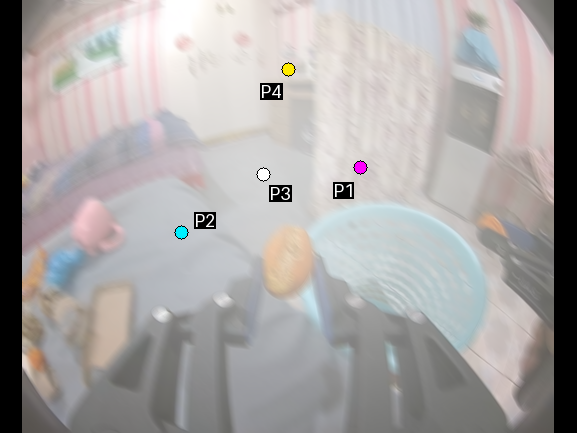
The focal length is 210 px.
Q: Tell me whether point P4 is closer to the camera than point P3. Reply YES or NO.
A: NO
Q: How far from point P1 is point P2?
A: 0.77 m
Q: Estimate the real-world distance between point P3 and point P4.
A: 1.53 m
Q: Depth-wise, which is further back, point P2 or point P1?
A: Point P1
